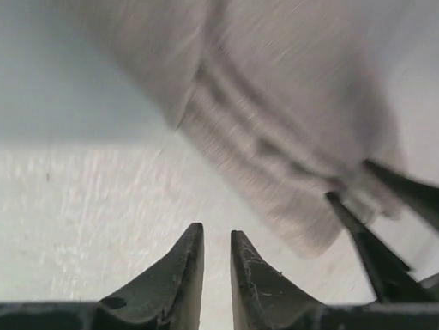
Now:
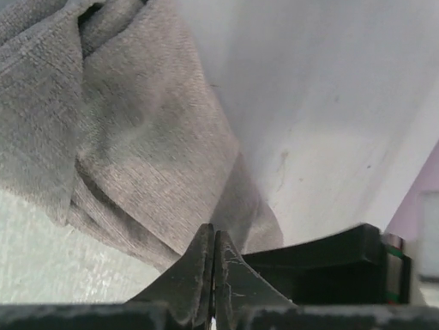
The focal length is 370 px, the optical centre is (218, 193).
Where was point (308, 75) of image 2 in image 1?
[425, 14]
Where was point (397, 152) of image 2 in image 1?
out of view
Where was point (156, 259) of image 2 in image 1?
[244, 193]
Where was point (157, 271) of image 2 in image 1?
[238, 221]
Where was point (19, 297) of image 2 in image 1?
[104, 215]
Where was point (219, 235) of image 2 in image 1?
on the gripper
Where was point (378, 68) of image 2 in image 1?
out of view
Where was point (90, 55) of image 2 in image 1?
out of view
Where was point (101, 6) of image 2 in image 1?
out of view
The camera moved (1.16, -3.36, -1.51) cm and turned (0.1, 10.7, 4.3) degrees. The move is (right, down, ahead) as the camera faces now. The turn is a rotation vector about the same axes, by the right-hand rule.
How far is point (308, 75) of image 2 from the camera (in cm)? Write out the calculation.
In image 1: (425, 14)
Lens distortion: small
With the camera's turn undone = (425, 14) rotated by (-0.1, -10.7, -4.3) degrees = (329, 17)
Parallax in y = 17 - 75 = -58 px
Pixels from centre = 17 - 193 = -176 px
Depth = (focal length × move down - pixels from centre × move ahead) / parallax = (370 × (-3.36) - (-176) × (-1.51)) / (-58) = (-1243.2 - 265.76) / (-58) = -1508.96 / (-58) = 26.0 cm
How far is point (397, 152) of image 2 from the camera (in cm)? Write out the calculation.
In image 1: out of view, so can't triangulate
Estimated depth ≈ 54.8 cm
